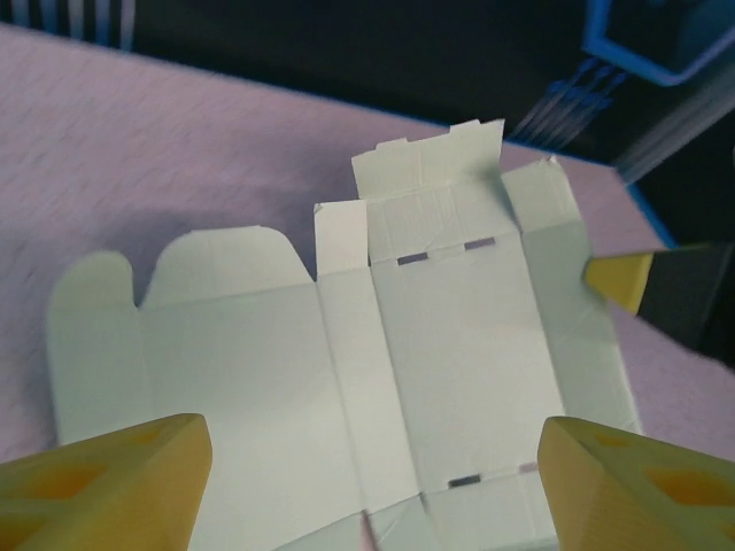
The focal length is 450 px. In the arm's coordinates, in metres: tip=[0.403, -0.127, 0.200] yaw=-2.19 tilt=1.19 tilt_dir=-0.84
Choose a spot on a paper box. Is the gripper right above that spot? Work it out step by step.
Paper box: pixel (388, 389)
Going straight down, the gripper lands at: (205, 537)
Error right in the image: about 0.090 m
Error up in the image: about 0.085 m
Image right, in the arm's axes = (cos(yaw), sin(yaw)) = (cos(-2.19), sin(-2.19)) = (-0.580, -0.814)
Image up, in the arm's axes = (-sin(yaw), cos(yaw)) = (0.814, -0.580)
Move = error right * image right + error up * image up = 0.090 * (-0.580, -0.814) + 0.085 * (0.814, -0.580) = (0.017, -0.123) m
Target = tip + move = (0.403, -0.127) + (0.017, -0.123) = (0.420, -0.250) m
Distance to move = sqrt(0.017^2 + (-0.123)^2) = 0.124 m
Lined up (within 0.02 m)? 0.124 >= 0.02, so no
